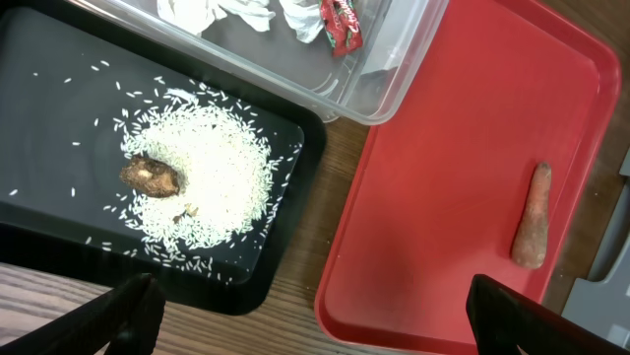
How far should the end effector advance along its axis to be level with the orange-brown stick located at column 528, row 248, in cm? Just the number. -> 22.5
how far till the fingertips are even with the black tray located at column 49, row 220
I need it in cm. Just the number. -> 14.5
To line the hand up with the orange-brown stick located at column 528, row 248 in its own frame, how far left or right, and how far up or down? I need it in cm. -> right: 24.8, down: 16.3
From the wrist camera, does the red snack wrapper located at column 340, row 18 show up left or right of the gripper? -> right
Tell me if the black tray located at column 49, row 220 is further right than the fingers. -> No
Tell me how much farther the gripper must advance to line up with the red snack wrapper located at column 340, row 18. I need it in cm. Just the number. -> 22.6
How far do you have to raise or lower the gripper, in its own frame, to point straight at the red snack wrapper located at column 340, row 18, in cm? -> up: 7.5
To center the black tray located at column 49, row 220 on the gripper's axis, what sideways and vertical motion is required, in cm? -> left: 21.7, down: 7.2
